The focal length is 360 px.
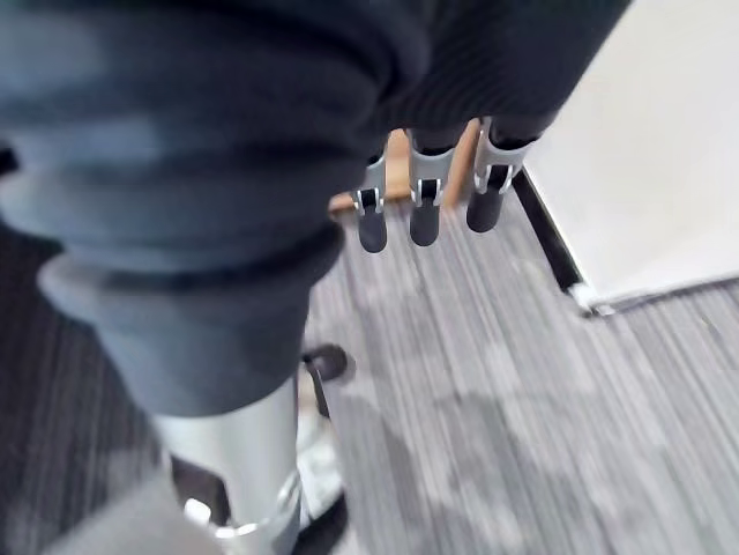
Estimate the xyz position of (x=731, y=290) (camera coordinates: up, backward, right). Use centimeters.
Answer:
(0.8, -65.4, 68.8)

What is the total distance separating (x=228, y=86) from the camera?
4.6 cm

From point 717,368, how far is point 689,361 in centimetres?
4.6

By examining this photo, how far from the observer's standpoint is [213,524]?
0.378 ft

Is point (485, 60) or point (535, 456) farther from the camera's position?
point (535, 456)

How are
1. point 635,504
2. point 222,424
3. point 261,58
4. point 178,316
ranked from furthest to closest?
point 635,504
point 222,424
point 178,316
point 261,58

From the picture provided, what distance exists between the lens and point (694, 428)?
22.72 inches

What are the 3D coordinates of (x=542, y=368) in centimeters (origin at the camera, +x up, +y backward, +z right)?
(-12.5, -62.6, 32.5)

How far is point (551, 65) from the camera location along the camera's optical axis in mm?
69

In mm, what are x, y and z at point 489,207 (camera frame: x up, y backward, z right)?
(43, -178, 67)

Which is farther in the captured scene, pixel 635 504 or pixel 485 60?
pixel 635 504

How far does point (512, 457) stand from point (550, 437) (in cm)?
7.0

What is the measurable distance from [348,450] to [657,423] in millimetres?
495

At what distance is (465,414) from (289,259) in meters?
0.60

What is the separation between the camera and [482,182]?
0.543 feet

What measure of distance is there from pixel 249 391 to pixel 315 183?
0.08 metres

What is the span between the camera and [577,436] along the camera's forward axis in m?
0.58

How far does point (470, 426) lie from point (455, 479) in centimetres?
8.3

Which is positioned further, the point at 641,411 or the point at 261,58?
the point at 641,411

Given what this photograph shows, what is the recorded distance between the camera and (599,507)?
1.783 ft

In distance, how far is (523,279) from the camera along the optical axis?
689 mm

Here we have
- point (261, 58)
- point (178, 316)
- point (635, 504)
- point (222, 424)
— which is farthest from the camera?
point (635, 504)

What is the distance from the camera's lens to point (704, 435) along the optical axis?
57.2 cm
